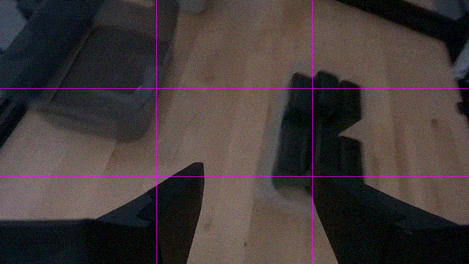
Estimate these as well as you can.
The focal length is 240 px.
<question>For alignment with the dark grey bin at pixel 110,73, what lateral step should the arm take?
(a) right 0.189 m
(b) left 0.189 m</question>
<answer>b</answer>
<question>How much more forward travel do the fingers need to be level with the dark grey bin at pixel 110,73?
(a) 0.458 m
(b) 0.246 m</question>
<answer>b</answer>
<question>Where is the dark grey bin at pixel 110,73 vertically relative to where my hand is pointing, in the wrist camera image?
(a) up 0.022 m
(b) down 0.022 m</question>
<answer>a</answer>
